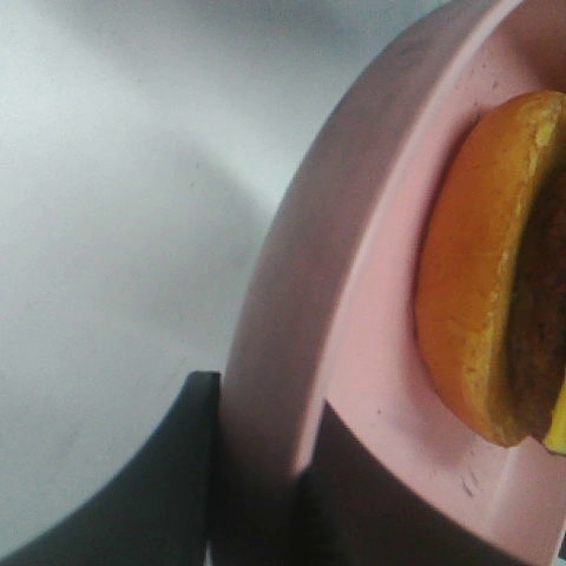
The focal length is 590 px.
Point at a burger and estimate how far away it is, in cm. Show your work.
Position in the image: (519, 305)
Endpoints: (518, 97), (518, 442)
Span in pixels = 442 - 97 = 345 px
True span ≈ 8.9 cm
Distance = focal length * true span / span in pixels = 590 * 8.9 / 345 = 15.2 cm
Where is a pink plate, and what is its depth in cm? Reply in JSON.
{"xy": [324, 330], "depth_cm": 7.7}
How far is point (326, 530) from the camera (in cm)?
6.6
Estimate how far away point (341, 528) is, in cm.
6.6
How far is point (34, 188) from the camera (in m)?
0.243
